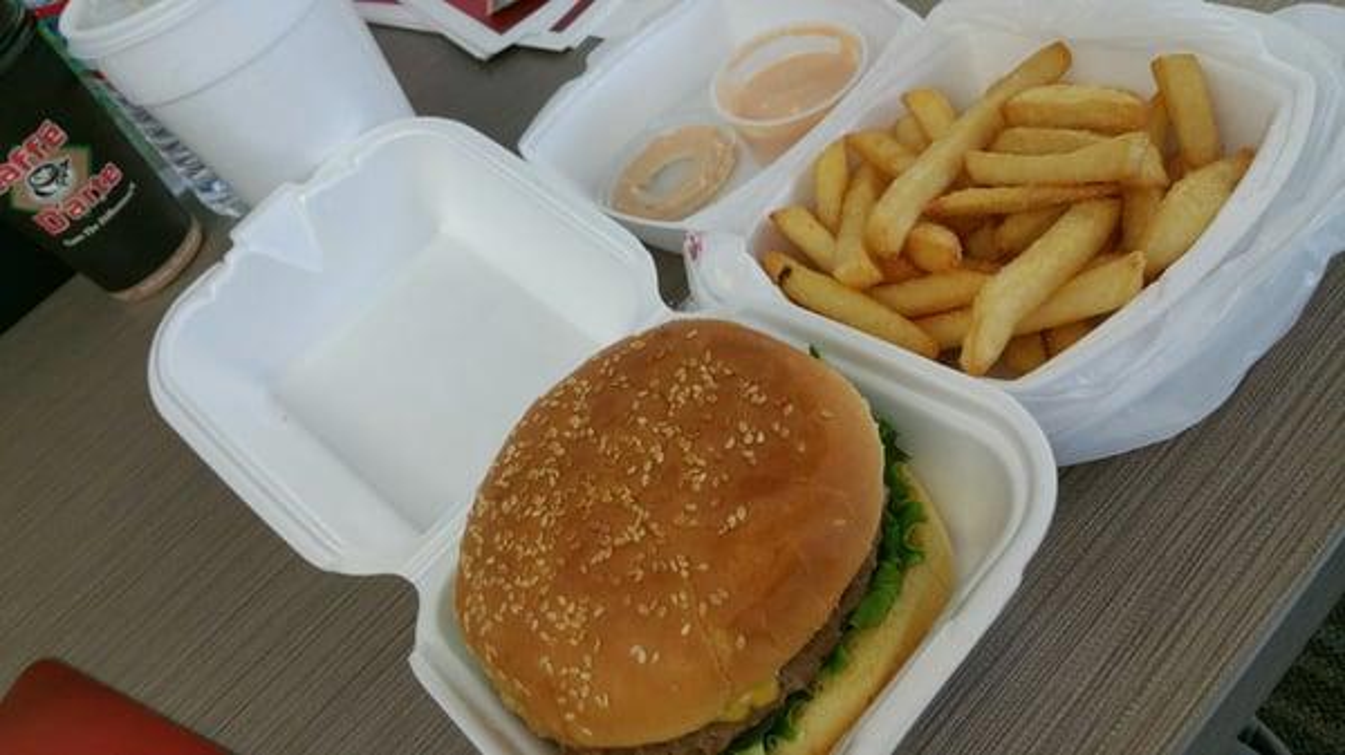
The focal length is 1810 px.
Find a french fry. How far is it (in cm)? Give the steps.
Position in the image: (1059, 305)
Edges: (931, 337), (1142, 278)
Span in the image = sqrt((1142 - 931)^2 + (337 - 278)^2) = 219 px
Real span ≈ 5.7 cm
Distance = focal length * real span / span in the image = 1810 * 5.7 / 219 = 47.1 cm
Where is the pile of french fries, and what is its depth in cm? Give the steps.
Position in the image: (1009, 213)
Edges: (781, 285), (1251, 151)
Span in the image = sqrt((1251 - 781)^2 + (285 - 151)^2) = 489 px
Real span ≈ 13.4 cm
Distance = focal length * real span / span in the image = 1810 * 13.4 / 489 = 49.6 cm
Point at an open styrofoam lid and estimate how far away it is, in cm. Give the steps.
Position in the image: (353, 350)
Edges: (209, 462), (581, 207)
Span in the image = sqrt((581 - 209)^2 + (462 - 207)^2) = 451 px
Real span ≈ 14.9 cm
Distance = focal length * real span / span in the image = 1810 * 14.9 / 451 = 59.8 cm
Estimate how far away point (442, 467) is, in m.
0.573
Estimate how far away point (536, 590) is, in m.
0.455
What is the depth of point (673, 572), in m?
0.443
